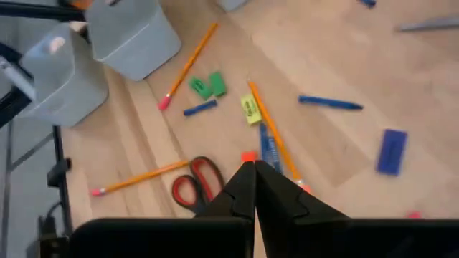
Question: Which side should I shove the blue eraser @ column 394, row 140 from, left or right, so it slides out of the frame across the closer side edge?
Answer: left

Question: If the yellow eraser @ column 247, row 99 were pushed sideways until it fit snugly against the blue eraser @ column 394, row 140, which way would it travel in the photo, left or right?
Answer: right

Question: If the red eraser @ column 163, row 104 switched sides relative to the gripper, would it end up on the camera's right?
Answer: yes

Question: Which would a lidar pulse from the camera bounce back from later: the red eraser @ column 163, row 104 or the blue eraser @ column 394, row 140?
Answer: the red eraser

